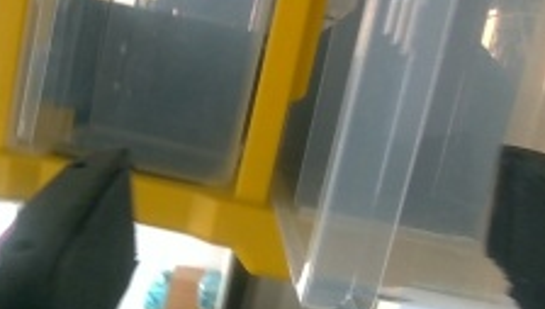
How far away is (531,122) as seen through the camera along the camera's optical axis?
187mm

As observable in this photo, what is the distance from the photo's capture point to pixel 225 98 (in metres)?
0.194

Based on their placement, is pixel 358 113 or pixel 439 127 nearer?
pixel 358 113

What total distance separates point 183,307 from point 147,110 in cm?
178.2

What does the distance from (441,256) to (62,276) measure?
0.158m

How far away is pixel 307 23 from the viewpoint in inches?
7.37

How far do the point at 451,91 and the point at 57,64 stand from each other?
0.144m

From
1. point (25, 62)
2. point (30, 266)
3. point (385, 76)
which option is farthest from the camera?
point (25, 62)

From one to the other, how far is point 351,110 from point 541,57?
121mm

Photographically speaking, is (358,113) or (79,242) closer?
(79,242)

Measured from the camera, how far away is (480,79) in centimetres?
19.6

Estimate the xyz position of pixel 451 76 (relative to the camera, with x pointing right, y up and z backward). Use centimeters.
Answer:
(6.6, 2.9, -19.6)

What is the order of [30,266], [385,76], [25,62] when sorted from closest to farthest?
[30,266]
[385,76]
[25,62]

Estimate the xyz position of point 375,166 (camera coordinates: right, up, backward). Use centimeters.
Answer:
(1.9, -0.2, -9.8)

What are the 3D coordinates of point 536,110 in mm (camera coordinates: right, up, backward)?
(92, 15, -186)

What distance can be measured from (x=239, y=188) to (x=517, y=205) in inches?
4.29

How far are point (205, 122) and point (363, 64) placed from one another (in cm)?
10.7

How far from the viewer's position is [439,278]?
7.59 inches

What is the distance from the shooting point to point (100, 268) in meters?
0.081

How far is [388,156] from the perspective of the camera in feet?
0.321

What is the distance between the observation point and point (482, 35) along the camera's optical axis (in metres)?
0.195

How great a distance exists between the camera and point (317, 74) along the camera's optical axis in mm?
189
